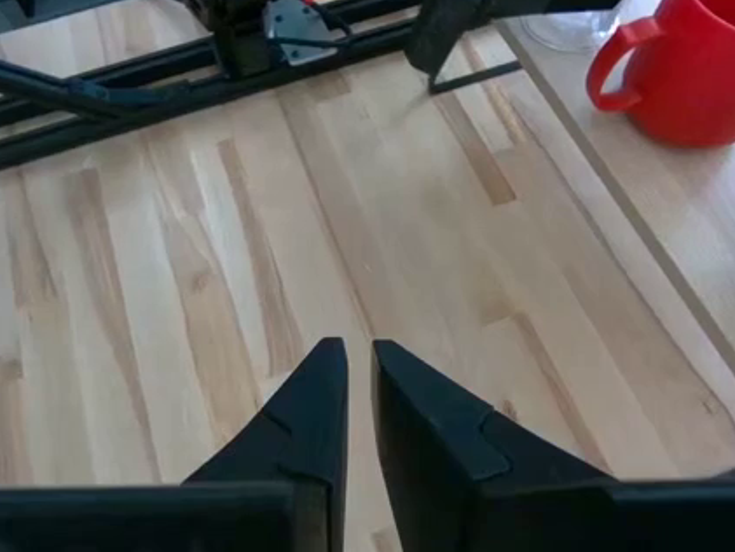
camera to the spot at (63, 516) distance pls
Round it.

3 cm

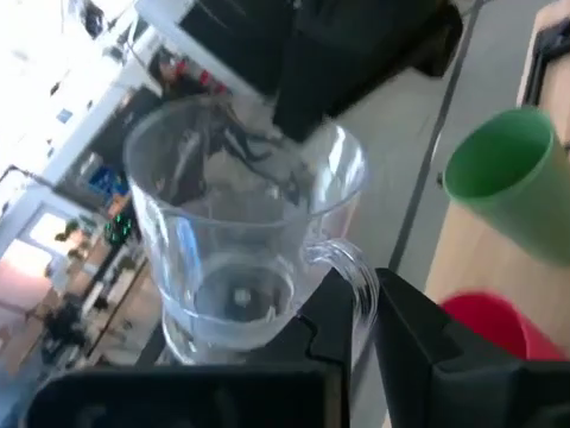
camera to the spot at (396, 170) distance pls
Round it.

233 cm

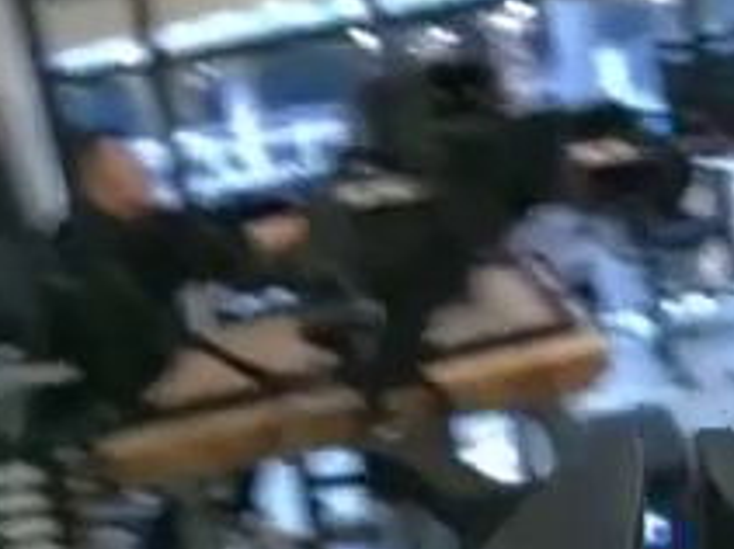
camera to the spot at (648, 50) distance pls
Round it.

466 cm

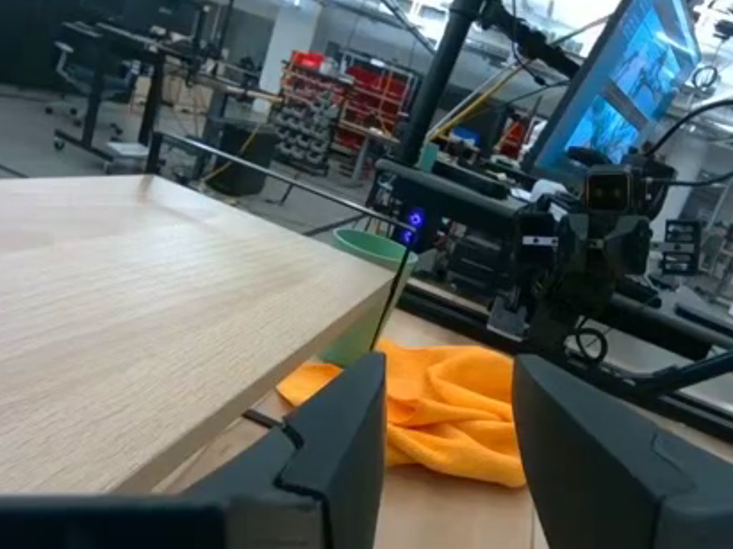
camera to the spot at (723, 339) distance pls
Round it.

104 cm

